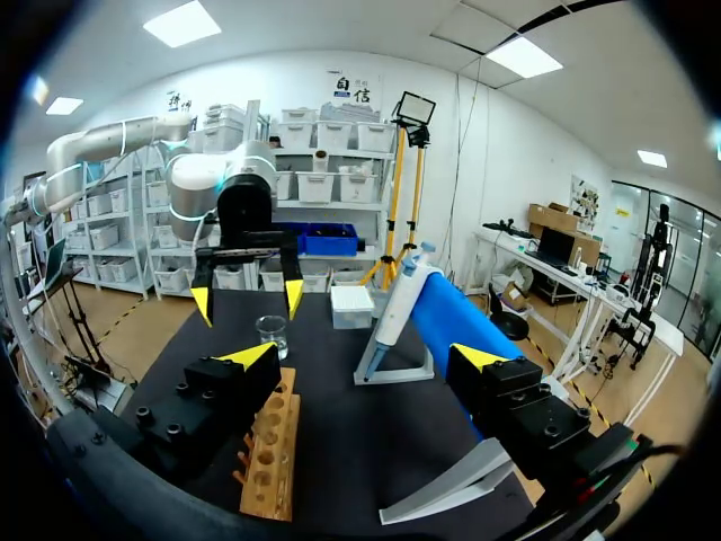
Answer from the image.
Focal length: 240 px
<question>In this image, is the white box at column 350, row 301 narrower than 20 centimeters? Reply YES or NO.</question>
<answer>YES</answer>
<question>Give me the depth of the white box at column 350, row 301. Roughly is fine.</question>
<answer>62 centimeters</answer>
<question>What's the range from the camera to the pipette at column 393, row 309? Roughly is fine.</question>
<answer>29 centimeters</answer>
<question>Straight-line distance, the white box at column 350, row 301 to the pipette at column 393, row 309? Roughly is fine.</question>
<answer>34 centimeters</answer>
